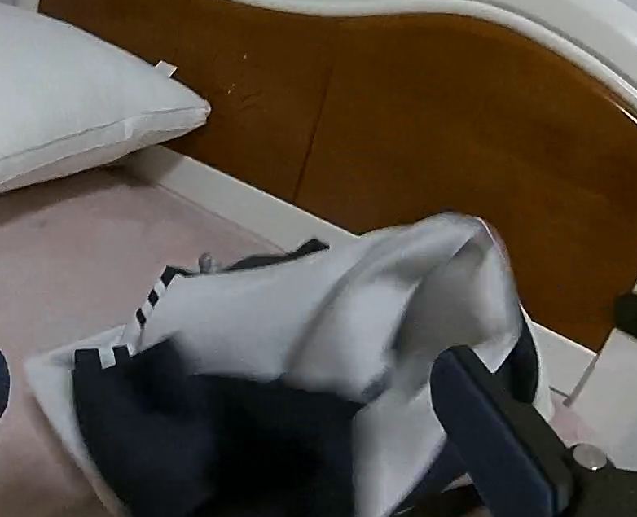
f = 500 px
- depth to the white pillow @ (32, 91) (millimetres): 511
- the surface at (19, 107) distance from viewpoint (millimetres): 492
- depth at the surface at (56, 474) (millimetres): 307
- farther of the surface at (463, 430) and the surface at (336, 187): surface at (336, 187)
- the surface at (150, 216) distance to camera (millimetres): 718
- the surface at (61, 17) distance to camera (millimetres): 911
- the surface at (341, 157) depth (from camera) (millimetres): 695
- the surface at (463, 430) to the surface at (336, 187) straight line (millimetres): 623
